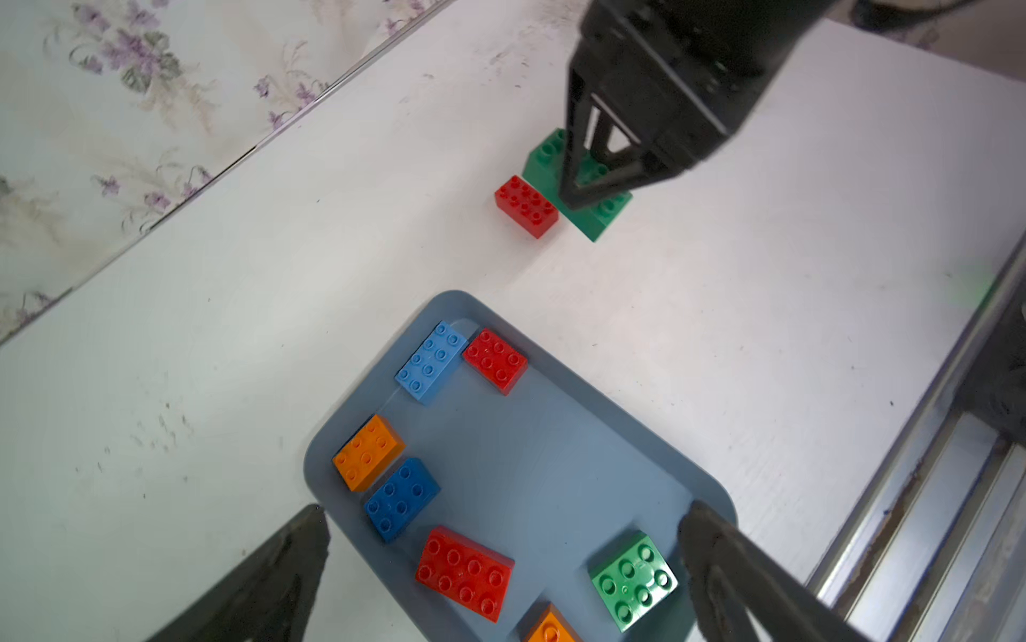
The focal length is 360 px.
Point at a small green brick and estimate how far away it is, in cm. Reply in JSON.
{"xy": [634, 580], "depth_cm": 23.7}
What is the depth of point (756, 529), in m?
0.257
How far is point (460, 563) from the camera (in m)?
0.255
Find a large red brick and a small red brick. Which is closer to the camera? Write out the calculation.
Large red brick: pixel (464, 572), depth ~ 25.3 cm
Small red brick: pixel (496, 361), depth ~ 31.0 cm
Depths: 25.3 < 31.0
Answer: large red brick
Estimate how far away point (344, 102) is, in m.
0.505
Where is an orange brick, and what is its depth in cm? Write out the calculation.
Position in the image: (368, 452)
Edges: (351, 438), (384, 470)
Size in pixels = sqrt((384 - 351)**2 + (470 - 438)**2) = 46 px
True size ~ 3.7 cm
Depth = focal length * true size / size in pixels = 360 * 3.7 / 46 = 29.0 cm
